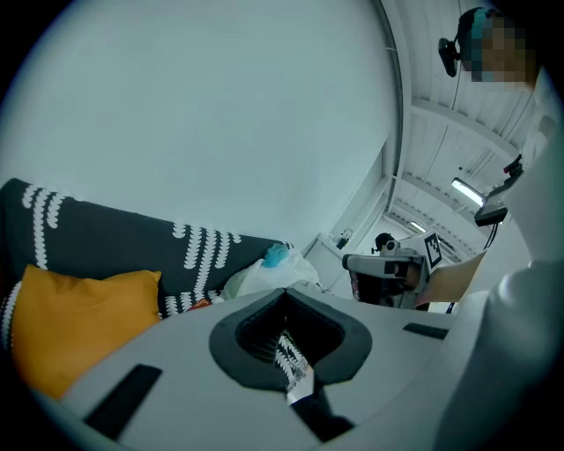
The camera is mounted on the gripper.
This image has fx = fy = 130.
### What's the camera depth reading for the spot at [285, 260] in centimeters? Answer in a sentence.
The distance from the camera to the spot at [285, 260] comes out to 81.9 cm.

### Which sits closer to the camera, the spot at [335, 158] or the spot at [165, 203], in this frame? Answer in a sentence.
Looking at the spot at [335, 158] and the spot at [165, 203], the camera sits closer to the spot at [165, 203].

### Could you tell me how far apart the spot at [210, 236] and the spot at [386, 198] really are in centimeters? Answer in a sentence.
The 3D distance between the spot at [210, 236] and the spot at [386, 198] comes to 457.9 cm.

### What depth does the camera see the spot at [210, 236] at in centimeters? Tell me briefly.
The scene depth at the spot at [210, 236] is 51.3 cm.

